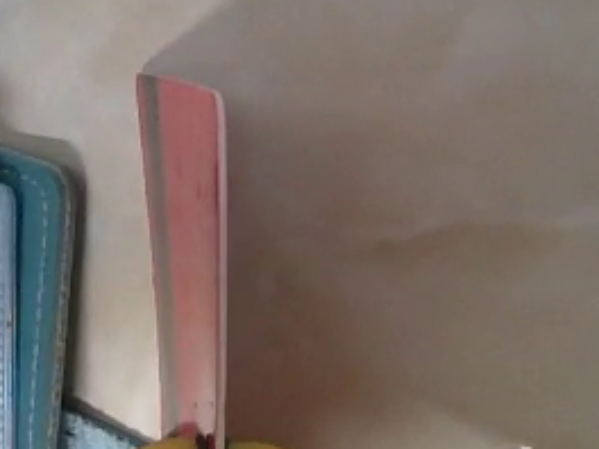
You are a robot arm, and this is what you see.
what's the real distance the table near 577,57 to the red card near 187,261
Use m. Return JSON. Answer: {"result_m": 0.056}
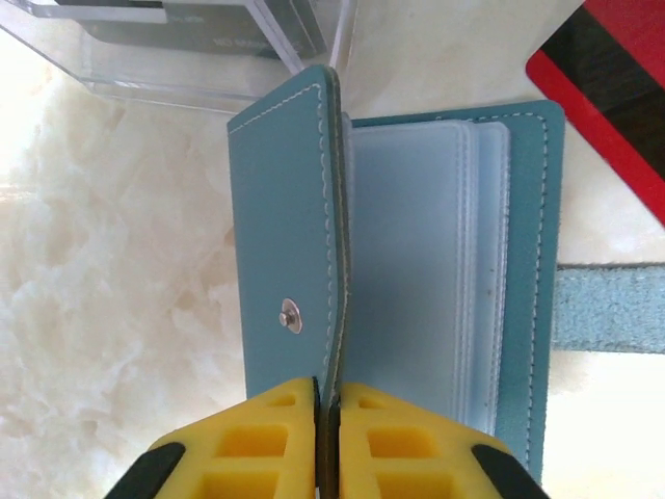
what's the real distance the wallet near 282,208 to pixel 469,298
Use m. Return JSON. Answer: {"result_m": 0.051}
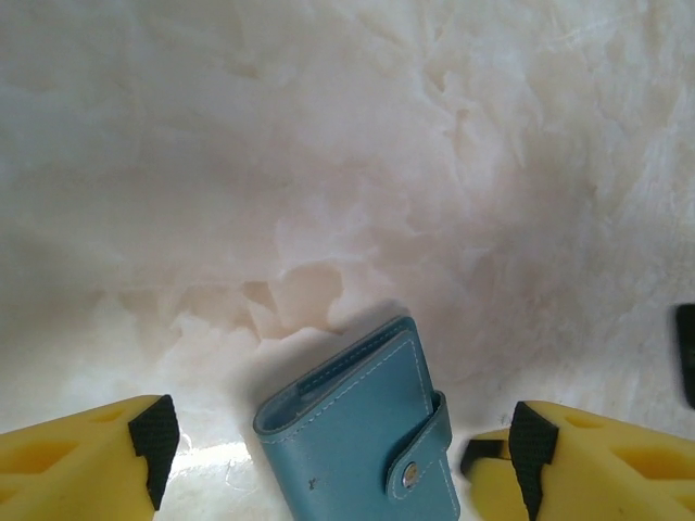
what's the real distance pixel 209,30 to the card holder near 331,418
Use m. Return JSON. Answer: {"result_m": 0.126}
